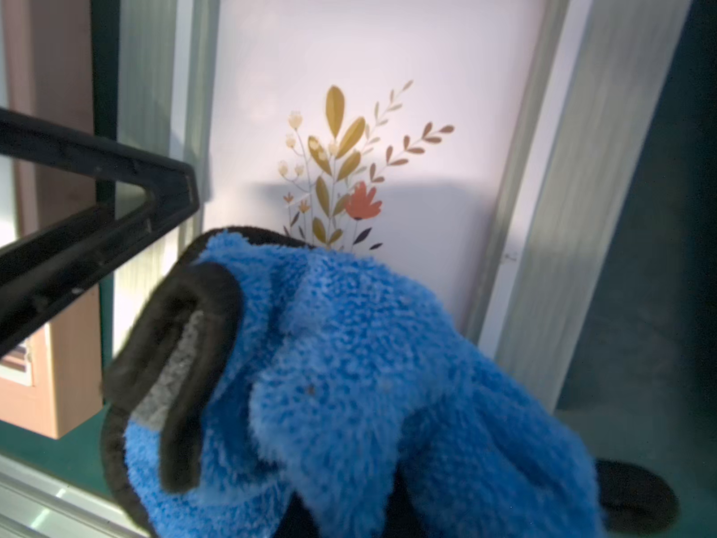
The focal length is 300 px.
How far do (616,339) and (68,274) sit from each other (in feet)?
0.53

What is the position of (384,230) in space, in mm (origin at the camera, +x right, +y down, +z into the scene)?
(9, -13, 105)

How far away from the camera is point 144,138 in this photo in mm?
107

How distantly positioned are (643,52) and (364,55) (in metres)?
0.08

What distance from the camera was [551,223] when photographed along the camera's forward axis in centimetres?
9.7

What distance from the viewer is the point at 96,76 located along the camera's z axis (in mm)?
111

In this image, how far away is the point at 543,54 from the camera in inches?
3.51

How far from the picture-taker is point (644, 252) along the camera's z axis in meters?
0.10

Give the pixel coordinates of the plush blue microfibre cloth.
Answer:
(347,372)

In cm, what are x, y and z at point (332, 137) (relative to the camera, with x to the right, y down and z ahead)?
(-0.9, -4.2, 10.1)

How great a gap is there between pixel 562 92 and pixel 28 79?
6.89 inches

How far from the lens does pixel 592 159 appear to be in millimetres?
92

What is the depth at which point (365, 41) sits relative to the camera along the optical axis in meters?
0.09

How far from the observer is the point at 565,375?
0.349ft

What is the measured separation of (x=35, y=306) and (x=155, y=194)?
0.04 meters
